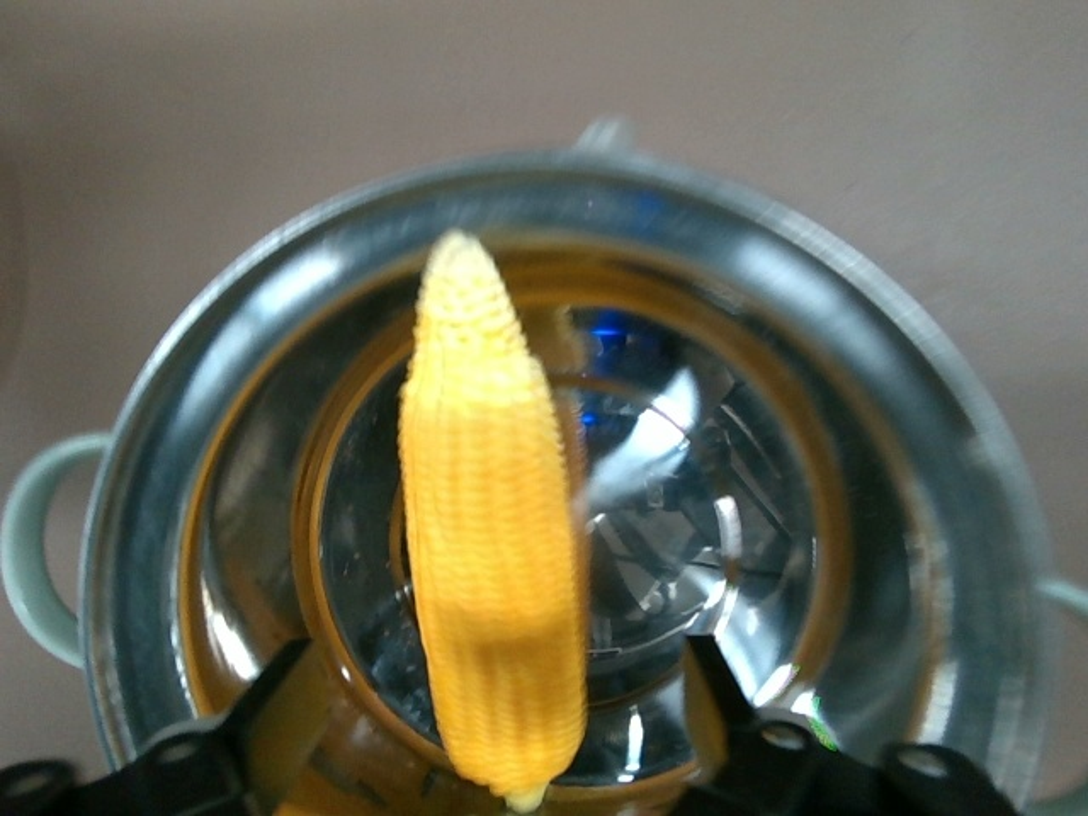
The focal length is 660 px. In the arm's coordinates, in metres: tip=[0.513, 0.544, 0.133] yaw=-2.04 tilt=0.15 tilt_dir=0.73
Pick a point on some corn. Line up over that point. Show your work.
Corn: pixel (493, 561)
Going straight down, the gripper lands at: (510, 637)
Offset right in the image ≈ -0.004 m
Offset up in the image ≈ 0.021 m
Image right, in the arm's axes = (cos(yaw), sin(yaw)) = (cos(-2.04), sin(-2.04)) = (-0.452, -0.892)
Image up, in the arm's axes = (-sin(yaw), cos(yaw)) = (0.892, -0.452)
Move = offset right × image right + offset up × image up = -0.004 × (-0.452, -0.892) + 0.021 × (0.892, -0.452) = (0.021, -0.006) m
Goal = tip + move = (0.513, 0.544) + (0.021, -0.006) = (0.534, 0.538) m
Length of the move = √(0.021² + (-0.006)²) = 0.022 m
Lined up before moving (within 0.02 m)? 0.022 ≥ 0.02, so no
